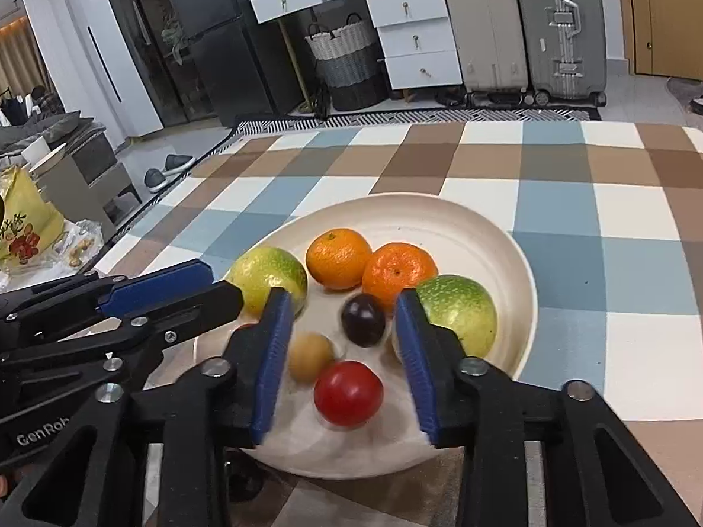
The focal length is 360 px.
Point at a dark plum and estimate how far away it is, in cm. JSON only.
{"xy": [363, 319], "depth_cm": 20.1}
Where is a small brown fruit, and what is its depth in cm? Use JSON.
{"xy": [310, 354], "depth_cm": 18.6}
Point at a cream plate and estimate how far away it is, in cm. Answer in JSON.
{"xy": [445, 215], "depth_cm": 26.1}
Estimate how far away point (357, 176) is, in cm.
38.8
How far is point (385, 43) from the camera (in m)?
1.931
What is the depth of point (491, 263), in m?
0.220
